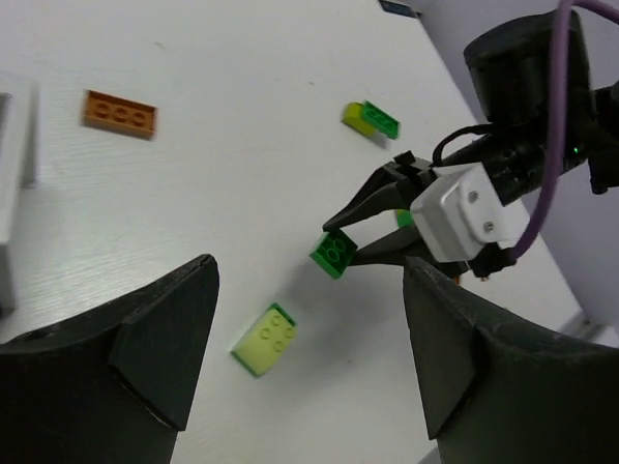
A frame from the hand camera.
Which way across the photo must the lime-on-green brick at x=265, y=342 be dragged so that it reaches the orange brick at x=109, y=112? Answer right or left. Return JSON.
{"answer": "left"}

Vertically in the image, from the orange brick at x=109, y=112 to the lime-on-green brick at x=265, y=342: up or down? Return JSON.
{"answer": "down"}

